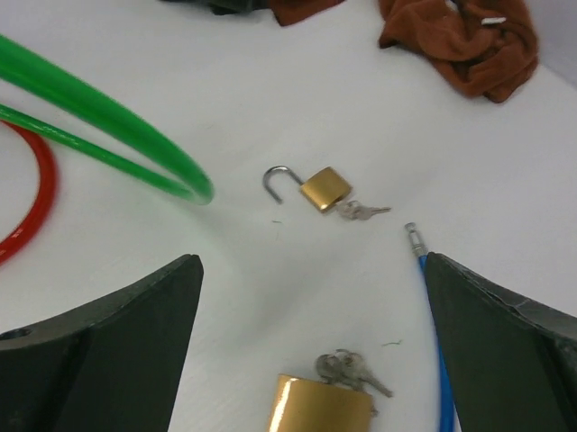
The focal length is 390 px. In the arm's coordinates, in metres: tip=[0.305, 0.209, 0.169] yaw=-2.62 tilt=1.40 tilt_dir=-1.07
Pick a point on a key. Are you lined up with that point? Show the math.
Key: pixel (357, 371)
Where the gripper would land if lowered straight down: (291, 345)
Error right in the image ≈ 0.048 m
Error up in the image ≈ -0.018 m
Image right, in the arm's axes = (cos(yaw), sin(yaw)) = (cos(-2.62), sin(-2.62)) = (-0.867, -0.498)
Image up, in the arm's axes = (-sin(yaw), cos(yaw)) = (0.498, -0.867)
Move = error right × image right + error up × image up = 0.048 × (-0.867, -0.498) + (-0.018) × (0.498, -0.867) = (-0.051, -0.008) m
Target = tip + move = (0.305, 0.209) + (-0.051, -0.008) = (0.254, 0.201) m
Distance to move = √((-0.051)² + (-0.008)²) = 0.052 m
Lined up (within 0.02 m)? 0.052 ≥ 0.02, so no
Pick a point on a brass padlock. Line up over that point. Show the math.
Brass padlock: pixel (315, 407)
Where the gripper would land if lowered straight down: (291, 345)
Error right in the image ≈ 0.017 m
Error up in the image ≈ -0.043 m
Image right, in the arm's axes = (cos(yaw), sin(yaw)) = (cos(-2.62), sin(-2.62)) = (-0.867, -0.498)
Image up, in the arm's axes = (-sin(yaw), cos(yaw)) = (0.498, -0.867)
Move = error right × image right + error up × image up = 0.017 × (-0.867, -0.498) + (-0.043) × (0.498, -0.867) = (-0.036, 0.029) m
Target = tip + move = (0.305, 0.209) + (-0.036, 0.029) = (0.269, 0.238) m
Distance to move = √((-0.036)² + 0.029²) = 0.046 m
Already lined up (within 0.02 m)? 0.046 ≥ 0.02, so no
